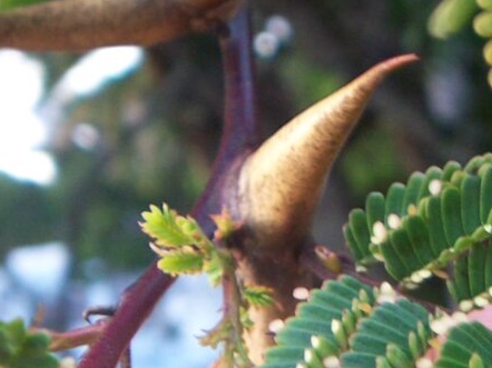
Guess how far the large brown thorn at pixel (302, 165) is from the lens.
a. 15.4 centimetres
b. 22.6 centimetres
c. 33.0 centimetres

a

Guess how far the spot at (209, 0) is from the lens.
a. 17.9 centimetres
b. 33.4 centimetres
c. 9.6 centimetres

a

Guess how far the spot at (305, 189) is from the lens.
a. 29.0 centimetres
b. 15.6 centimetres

b

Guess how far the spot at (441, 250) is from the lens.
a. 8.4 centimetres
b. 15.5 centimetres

b

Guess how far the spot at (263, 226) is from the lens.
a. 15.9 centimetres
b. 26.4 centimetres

a

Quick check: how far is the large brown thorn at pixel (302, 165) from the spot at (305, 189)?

0.3 centimetres

